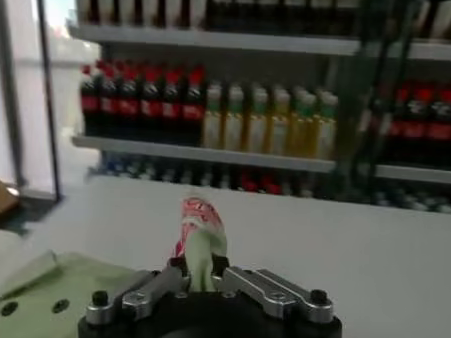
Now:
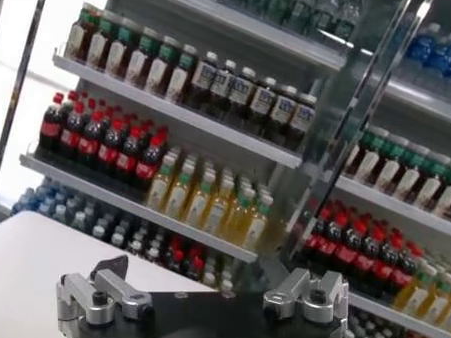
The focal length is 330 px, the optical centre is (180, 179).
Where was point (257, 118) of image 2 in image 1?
[296, 13]
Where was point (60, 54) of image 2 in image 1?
[73, 23]
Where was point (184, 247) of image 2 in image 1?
[254, 177]
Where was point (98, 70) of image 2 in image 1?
[115, 25]
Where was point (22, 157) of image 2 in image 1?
[74, 139]
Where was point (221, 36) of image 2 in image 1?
out of view
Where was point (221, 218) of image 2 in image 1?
[285, 135]
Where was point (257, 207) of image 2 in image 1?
[321, 112]
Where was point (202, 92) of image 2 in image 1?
[227, 7]
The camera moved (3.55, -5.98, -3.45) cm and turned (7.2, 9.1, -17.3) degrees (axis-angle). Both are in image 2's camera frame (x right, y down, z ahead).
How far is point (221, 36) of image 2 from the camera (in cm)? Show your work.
Match in image 1: out of view, so can't triangulate
Depth ≈ 125.8 cm
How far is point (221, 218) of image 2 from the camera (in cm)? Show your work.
Match in image 1: (285, 135)
Lens distortion: small
Without the rotation = (285, 135) rotated by (-7.2, -9.1, 17.3) degrees = (232, 201)
Shift in y = 201 − 218 = -17 px
Pixels from centre = 201 − 179 = 22 px
Depth = (focal length × move down − pixels from centre × move ahead) ÷ shift = (330 × (-5.98) − 22 × (-3.45)) ÷ (-17) = (-1973.4 − (-75.9)) ÷ (-17) = -1897.5 ÷ (-17) = 111.6 cm
